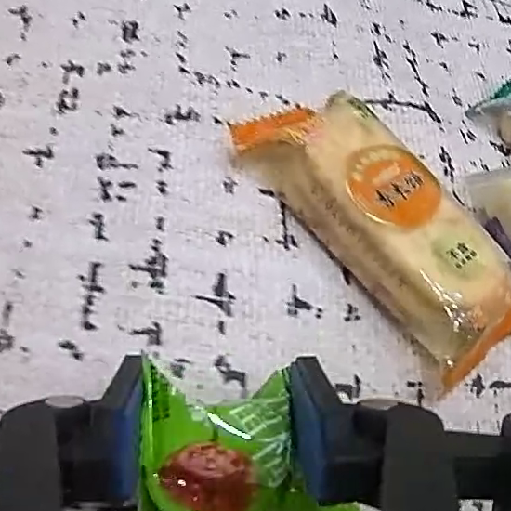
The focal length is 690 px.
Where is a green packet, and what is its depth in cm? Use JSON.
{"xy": [217, 471], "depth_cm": 12.6}
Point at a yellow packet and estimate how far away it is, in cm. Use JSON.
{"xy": [372, 203], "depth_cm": 20.2}
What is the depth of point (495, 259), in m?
0.199
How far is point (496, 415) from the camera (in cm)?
19.1
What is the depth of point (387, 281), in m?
0.198
